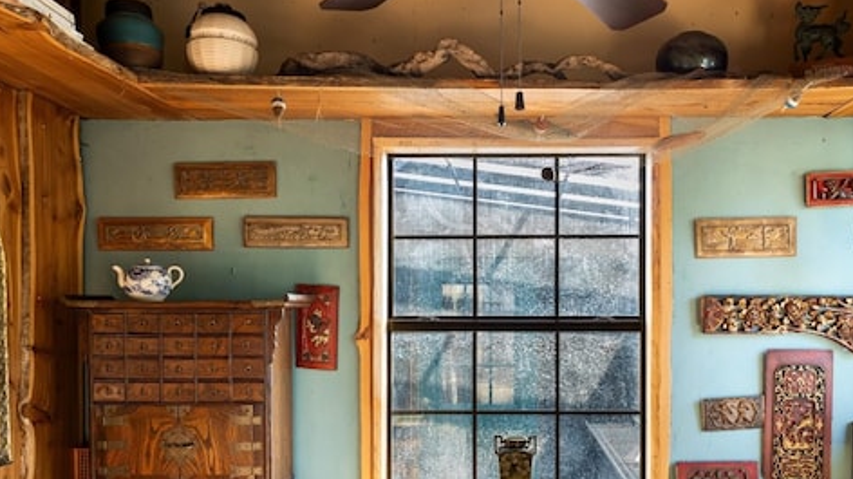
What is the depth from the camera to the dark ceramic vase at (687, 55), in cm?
250.8
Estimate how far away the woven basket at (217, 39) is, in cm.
245.6
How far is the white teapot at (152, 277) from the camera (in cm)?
252.9
